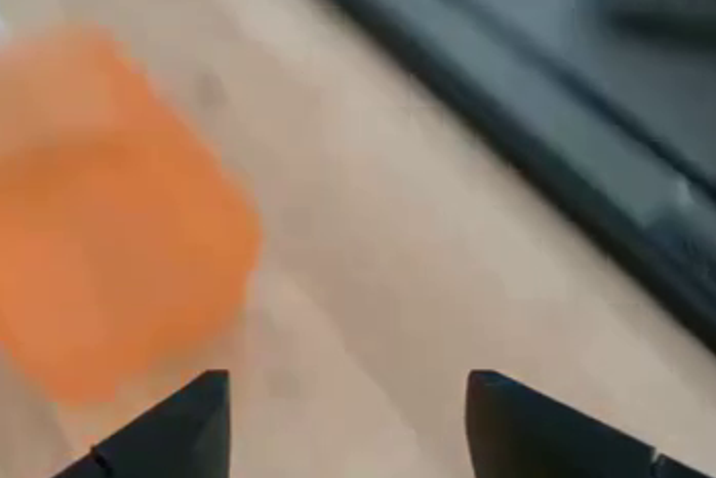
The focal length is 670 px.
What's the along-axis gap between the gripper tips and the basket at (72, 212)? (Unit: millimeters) 274 mm
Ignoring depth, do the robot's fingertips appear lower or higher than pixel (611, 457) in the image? higher
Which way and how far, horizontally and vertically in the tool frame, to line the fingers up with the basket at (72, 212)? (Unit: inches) left 5.2 in / down 1.6 in
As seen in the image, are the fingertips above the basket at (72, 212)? no
